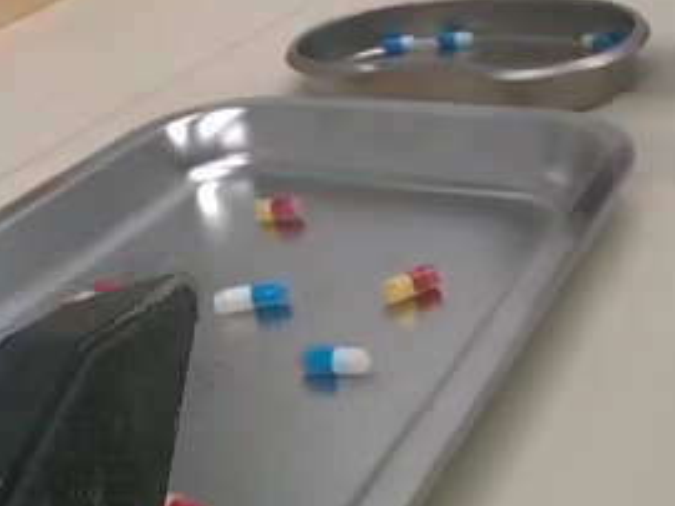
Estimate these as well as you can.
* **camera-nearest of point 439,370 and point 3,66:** point 439,370
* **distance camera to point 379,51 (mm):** 515
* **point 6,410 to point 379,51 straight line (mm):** 461
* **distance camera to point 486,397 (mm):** 226
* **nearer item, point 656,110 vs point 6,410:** point 6,410
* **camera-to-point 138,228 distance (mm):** 386
